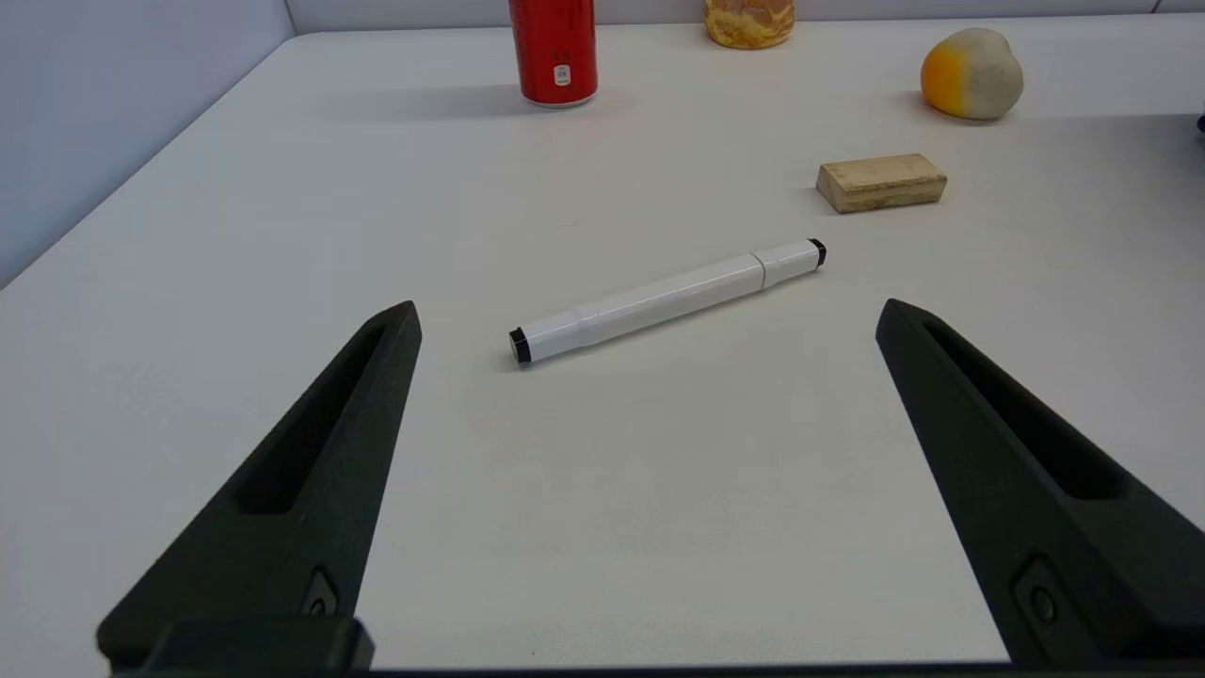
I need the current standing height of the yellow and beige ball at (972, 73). 4.6 cm
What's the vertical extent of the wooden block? 1.6 cm
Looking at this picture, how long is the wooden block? 6.6 cm
